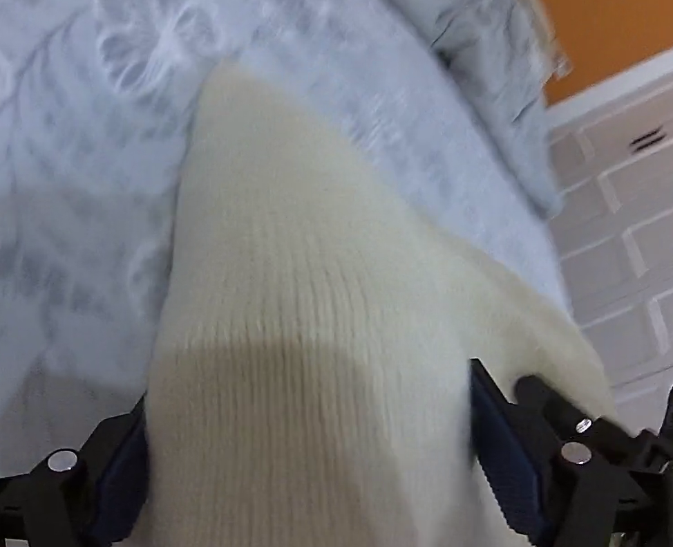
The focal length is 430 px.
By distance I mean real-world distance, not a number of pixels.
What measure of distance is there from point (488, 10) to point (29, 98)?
1.628 m

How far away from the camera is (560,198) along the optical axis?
1335 millimetres

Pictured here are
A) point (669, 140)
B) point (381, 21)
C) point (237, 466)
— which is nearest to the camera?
point (237, 466)

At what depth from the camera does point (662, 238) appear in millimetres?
1703

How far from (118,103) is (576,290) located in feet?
7.467

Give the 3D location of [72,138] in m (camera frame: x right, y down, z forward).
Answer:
(-0.117, -0.059, 0.156)

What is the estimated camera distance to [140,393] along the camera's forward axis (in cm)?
15.0

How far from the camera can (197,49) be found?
9.72 inches

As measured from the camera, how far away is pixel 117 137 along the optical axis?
0.177 m

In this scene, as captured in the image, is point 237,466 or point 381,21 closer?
point 237,466

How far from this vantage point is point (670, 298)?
1.576 meters

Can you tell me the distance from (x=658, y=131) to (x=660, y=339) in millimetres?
1218

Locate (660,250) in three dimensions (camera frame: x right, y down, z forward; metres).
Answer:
(1.632, -0.094, 1.691)

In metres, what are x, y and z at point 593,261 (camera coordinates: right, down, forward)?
(1.366, -0.053, 1.969)

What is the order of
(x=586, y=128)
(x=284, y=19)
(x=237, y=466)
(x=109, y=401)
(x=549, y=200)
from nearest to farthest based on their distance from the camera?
(x=237, y=466) < (x=109, y=401) < (x=284, y=19) < (x=549, y=200) < (x=586, y=128)

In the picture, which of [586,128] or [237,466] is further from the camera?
[586,128]

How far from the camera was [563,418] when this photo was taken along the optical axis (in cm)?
15.5

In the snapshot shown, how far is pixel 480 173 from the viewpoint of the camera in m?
0.800

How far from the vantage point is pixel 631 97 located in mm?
2039

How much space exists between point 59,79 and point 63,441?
0.160 meters

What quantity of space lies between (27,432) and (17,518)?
7.0 cm

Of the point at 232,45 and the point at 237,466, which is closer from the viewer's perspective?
the point at 237,466

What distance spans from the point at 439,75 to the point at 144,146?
891 millimetres
